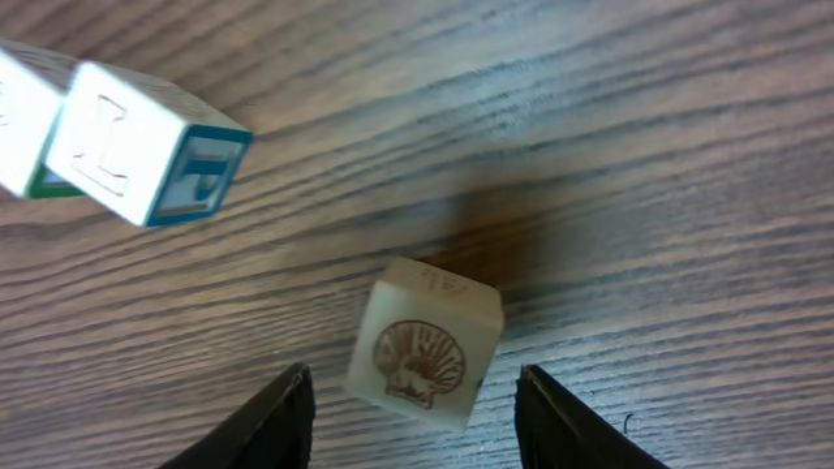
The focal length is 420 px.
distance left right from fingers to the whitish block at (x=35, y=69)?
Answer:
Around 9.5 centimeters left.
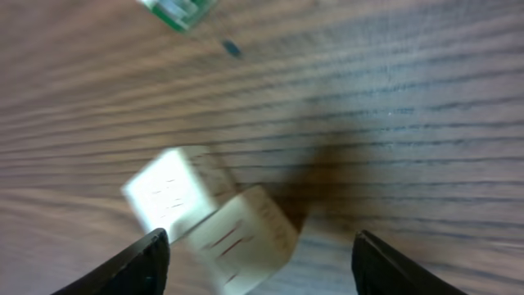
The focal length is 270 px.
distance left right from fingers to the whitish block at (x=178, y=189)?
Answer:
Around 3.3 centimeters left.
